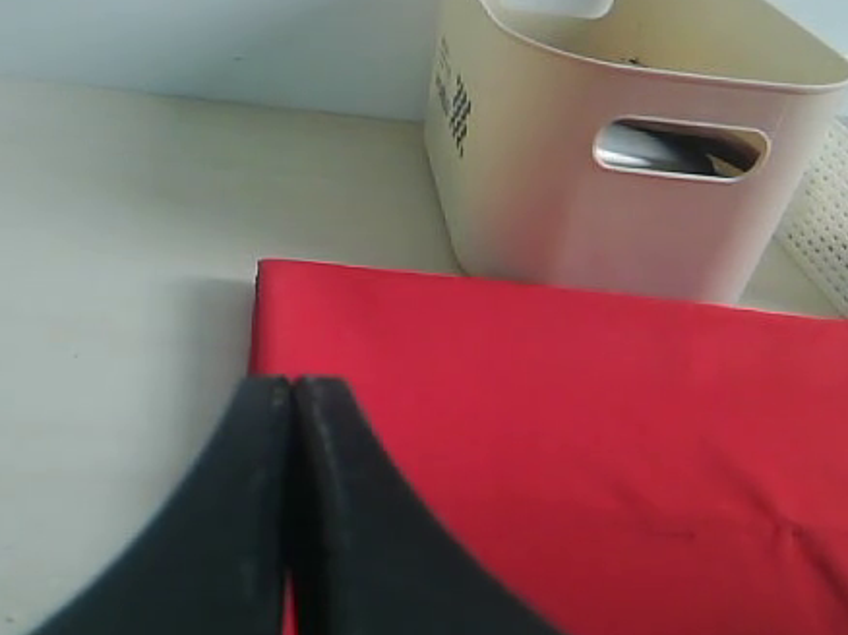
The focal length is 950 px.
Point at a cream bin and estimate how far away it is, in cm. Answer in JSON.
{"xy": [587, 194], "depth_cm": 46.2}
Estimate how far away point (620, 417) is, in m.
0.40
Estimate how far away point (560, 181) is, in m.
0.46
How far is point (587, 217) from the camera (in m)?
0.47
